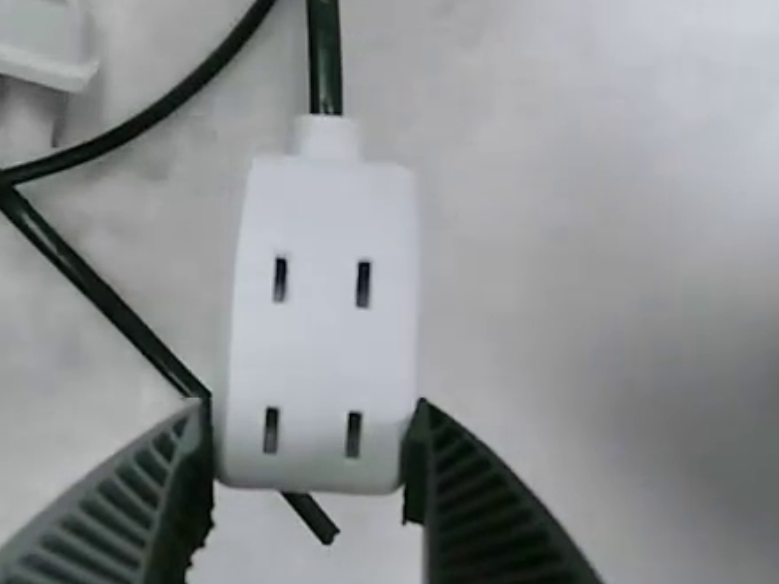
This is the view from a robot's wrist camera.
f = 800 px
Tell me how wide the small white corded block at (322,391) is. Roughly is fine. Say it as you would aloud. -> twenty-seven millimetres
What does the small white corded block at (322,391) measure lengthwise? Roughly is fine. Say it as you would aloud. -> fifty-five millimetres
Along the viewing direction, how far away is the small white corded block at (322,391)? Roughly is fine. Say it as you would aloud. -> one hundred sixteen millimetres
